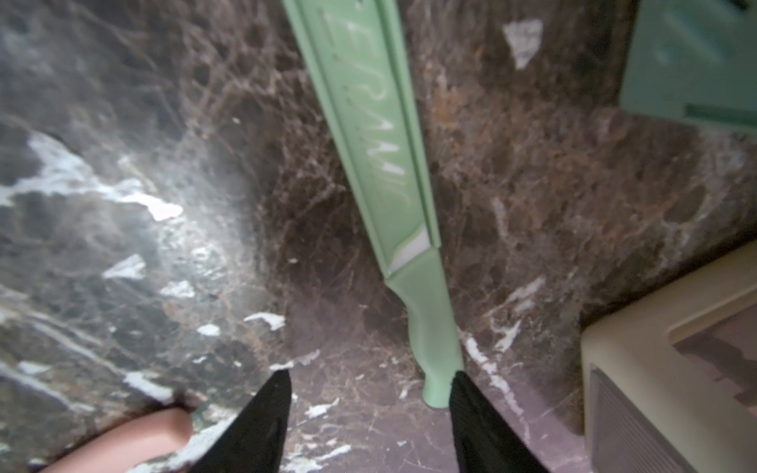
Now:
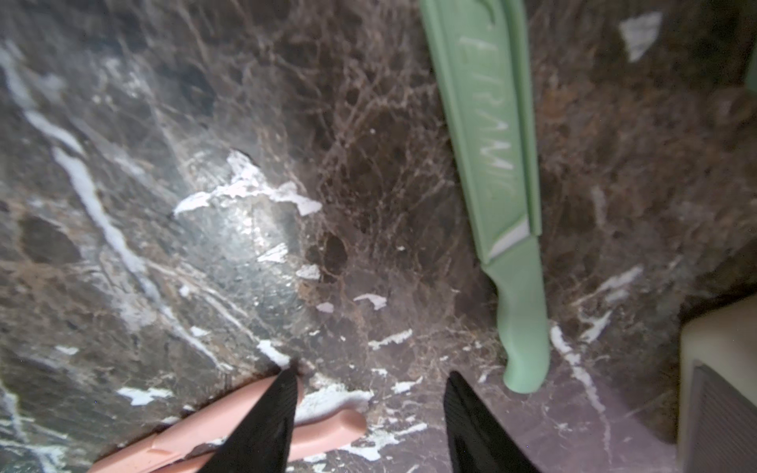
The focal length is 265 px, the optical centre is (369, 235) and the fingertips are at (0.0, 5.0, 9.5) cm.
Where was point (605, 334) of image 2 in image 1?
[517, 342]
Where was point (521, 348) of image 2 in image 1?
[434, 363]
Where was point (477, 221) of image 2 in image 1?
[370, 231]
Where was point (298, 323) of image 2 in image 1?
[176, 350]
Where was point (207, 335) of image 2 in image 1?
[46, 371]
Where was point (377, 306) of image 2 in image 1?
[275, 326]
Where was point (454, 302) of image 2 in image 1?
[363, 318]
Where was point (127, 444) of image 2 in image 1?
out of view
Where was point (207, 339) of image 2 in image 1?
[48, 376]
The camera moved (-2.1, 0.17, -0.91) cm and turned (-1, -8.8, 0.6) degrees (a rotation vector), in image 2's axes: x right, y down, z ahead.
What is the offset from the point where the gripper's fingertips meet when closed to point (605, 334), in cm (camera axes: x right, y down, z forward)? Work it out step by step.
Same point in image 1: (517, 342)
Lens distortion: small
Corrected for the turn = (517, 342) rotated by (1, 8.8, -0.6) degrees = (576, 346)
Parallax in x = 576 − 605 = -29 px
Pixels from centre = 576 − 369 = 207 px
Depth = (focal length × move right − pixels from centre × move ahead) ÷ parallax = (265 × (-2.1) − 207 × (-0.91)) ÷ (-29) = (-556.5 − (-188.37)) ÷ (-29) = -368.13 ÷ (-29) = 12.7 cm
Right of the camera ≈ 11.4 cm
Down from the camera ≈ 4.4 cm
From the fingertips = (right, down, depth) − fingertips = (11.4, 4.4, 12.7) − (0.0, 5.0, 9.5) = (11.4, -0.6, 3.2) cm
Between the fingers? no
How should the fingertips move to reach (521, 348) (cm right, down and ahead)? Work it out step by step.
Same point in image 1: (434, 363)
Lens distortion: small
Corrected for the turn = (434, 363) rotated by (1, 8.8, -0.6) degrees = (480, 363)
Parallax in x = 480 − 521 = -41 px
Pixels from centre = 480 − 369 = 111 px
Depth = (focal length × move right − pixels from centre × move ahead) ÷ parallax = (265 × (-2.1) − 111 × (-0.91)) ÷ (-41) = (-556.5 − (-101.01)) ÷ (-41) = -455.49 ÷ (-41) = 11.1 cm
Right of the camera ≈ 6.4 cm
Down from the camera ≈ 4.4 cm
From the fingertips = (right, down, depth) − fingertips = (6.4, 4.4, 11.1) − (0.0, 5.0, 9.5) = (6.4, -0.6, 1.6) cm
Between the fingers? no
